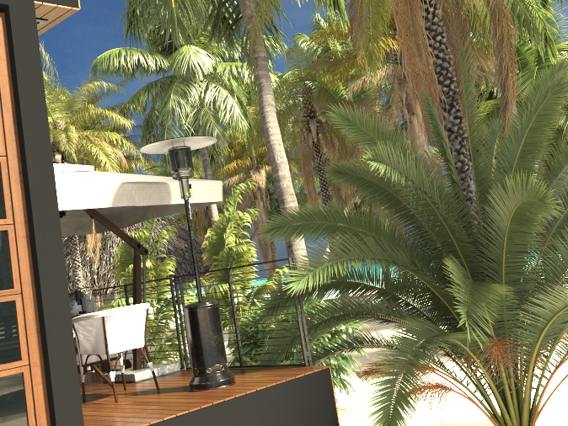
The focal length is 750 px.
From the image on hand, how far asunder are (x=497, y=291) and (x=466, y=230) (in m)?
2.37

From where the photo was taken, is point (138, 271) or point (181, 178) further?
point (138, 271)

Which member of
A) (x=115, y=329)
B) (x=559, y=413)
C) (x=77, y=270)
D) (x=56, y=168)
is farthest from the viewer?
(x=77, y=270)

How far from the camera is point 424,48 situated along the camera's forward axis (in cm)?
987

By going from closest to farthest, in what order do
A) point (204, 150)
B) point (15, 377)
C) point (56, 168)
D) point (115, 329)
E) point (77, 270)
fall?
point (15, 377)
point (115, 329)
point (56, 168)
point (77, 270)
point (204, 150)

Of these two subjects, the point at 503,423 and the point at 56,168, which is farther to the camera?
the point at 503,423

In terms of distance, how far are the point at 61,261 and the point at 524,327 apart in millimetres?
4683

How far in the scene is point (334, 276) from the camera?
8808 millimetres

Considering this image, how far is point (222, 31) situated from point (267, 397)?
1312 centimetres

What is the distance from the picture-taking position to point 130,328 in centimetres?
658

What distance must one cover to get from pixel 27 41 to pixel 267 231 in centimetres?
405

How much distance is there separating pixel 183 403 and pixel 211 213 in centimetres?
2623

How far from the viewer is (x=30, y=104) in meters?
4.91

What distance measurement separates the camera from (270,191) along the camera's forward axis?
47660 mm

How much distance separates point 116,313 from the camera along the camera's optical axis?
6460 millimetres

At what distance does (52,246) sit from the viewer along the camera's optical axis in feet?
16.0

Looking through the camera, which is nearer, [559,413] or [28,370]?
[28,370]

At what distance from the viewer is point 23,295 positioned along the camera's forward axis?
474cm

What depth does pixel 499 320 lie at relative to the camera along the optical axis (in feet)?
24.5

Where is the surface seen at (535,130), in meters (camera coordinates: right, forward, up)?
(2.41, 7.23, 0.80)

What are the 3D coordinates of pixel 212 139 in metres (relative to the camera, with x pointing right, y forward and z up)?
(-0.64, 6.69, 0.66)

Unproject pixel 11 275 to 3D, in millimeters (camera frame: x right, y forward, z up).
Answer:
(-1738, 4730, -400)

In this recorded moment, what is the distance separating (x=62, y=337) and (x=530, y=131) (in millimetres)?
4803
